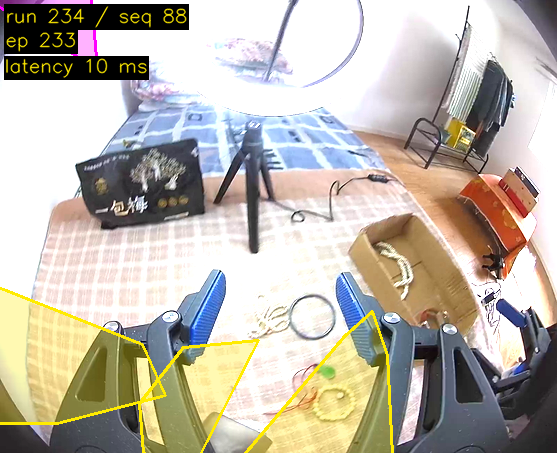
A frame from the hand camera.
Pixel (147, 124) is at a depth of 682 millimeters.
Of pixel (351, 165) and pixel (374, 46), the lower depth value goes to pixel (374, 46).
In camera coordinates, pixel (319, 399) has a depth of 204 millimeters.
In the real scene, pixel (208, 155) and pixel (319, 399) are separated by 600 millimeters, point to point.
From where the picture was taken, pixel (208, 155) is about 557 millimeters away.
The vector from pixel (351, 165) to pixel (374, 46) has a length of 464 millimeters.
